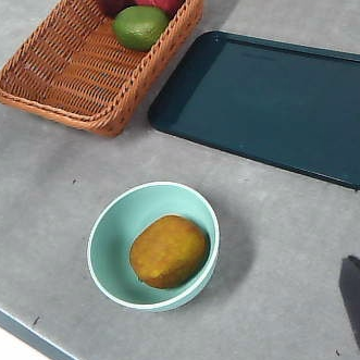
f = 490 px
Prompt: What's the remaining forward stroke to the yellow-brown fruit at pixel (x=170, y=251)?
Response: roughly 26.7 centimetres

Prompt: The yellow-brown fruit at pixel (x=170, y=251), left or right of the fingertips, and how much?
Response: right by 0.9 centimetres

